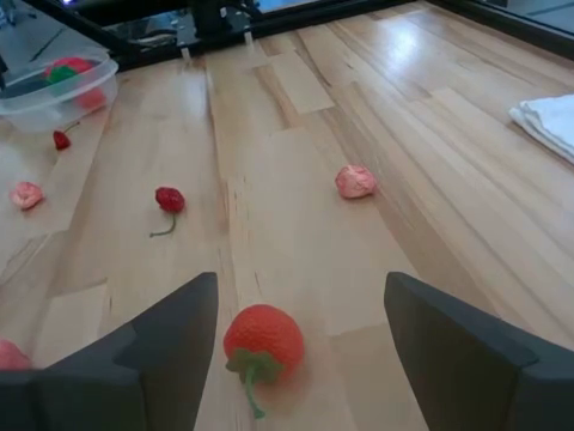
Looking at this photo, what's the depth of the red strawberry at (x=263, y=341)? No need to be exact. Estimated at 7 inches.
What distance separates the red strawberry at (x=263, y=341) from the tupperware at (x=53, y=89)? No need to be exact. Best guess: 19 inches.
the depth at point (x=276, y=235)? No need to be exact. Estimated at 11 inches.
